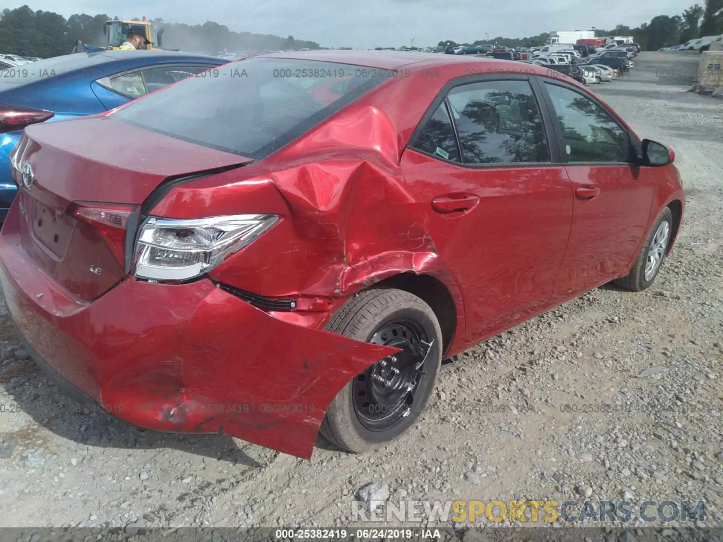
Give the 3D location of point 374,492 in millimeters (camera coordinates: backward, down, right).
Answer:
(-2334, 895, 51)

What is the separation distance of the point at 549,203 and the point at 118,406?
89.5 inches

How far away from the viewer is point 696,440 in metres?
2.78

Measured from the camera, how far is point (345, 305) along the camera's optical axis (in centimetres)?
228

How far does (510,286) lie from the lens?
3.05m

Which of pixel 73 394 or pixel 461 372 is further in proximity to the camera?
pixel 461 372

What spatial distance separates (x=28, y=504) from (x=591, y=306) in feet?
12.1

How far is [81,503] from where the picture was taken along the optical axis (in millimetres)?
2197

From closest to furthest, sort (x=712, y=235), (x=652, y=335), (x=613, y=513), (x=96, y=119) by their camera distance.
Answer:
(x=613, y=513) < (x=96, y=119) < (x=652, y=335) < (x=712, y=235)

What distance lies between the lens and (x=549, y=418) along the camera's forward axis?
2922 mm

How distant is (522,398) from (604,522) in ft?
2.86

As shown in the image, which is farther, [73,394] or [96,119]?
[96,119]

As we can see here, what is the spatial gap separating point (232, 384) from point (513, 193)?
1.64 metres

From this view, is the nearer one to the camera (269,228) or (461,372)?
(269,228)

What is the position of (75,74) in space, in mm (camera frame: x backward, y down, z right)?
(-4367, -1482, -2158)

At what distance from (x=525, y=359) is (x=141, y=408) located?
2.30 m

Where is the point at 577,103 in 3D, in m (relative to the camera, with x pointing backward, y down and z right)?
(-3.49, -1.01, 1.30)

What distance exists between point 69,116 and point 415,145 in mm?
2971

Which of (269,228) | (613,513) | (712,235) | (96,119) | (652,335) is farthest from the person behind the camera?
(712,235)

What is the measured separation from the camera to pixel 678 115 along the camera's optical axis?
18219 mm

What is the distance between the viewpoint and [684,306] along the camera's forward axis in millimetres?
4348

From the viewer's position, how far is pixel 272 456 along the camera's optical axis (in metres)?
2.52

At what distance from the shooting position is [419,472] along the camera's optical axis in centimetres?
249
